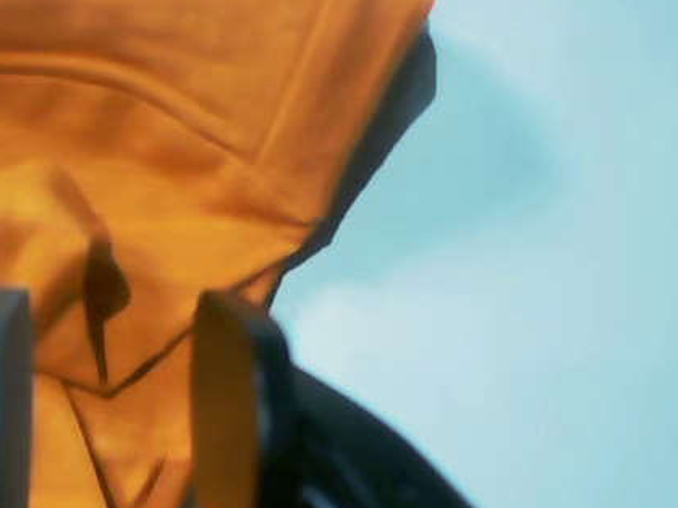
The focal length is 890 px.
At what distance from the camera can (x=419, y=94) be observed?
23.7 cm

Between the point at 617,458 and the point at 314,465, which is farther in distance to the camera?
the point at 617,458

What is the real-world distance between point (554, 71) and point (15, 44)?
0.131m

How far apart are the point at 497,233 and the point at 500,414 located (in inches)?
1.71

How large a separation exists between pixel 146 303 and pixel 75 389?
0.025 m

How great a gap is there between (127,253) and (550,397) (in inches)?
4.11

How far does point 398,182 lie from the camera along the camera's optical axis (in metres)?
0.231

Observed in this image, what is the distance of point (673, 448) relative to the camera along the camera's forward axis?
0.227 meters

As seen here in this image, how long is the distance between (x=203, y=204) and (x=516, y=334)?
80 mm

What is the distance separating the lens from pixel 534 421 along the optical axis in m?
0.222

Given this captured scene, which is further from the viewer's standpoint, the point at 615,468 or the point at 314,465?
the point at 615,468

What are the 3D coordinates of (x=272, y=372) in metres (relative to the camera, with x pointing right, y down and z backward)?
(-0.007, 0.012, -0.090)

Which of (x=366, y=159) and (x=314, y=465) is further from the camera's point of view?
(x=366, y=159)

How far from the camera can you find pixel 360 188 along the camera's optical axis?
228 millimetres

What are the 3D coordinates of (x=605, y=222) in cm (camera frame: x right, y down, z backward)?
(6.0, -0.6, -23.9)

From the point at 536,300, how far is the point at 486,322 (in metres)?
0.013

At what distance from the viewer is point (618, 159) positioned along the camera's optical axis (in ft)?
0.799

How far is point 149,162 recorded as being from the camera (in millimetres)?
210

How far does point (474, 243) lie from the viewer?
231 mm

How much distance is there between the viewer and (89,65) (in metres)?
0.202

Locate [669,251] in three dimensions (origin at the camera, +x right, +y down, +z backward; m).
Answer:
(0.075, 0.001, -0.240)
